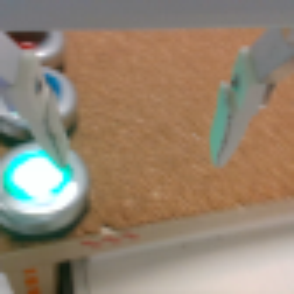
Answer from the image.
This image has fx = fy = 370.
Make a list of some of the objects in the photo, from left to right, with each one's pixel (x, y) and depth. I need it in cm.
1. silver round push light: [12, 124], 28.1 cm
2. silver round push light: [40, 197], 24.4 cm
3. silver round push light: [47, 47], 33.5 cm

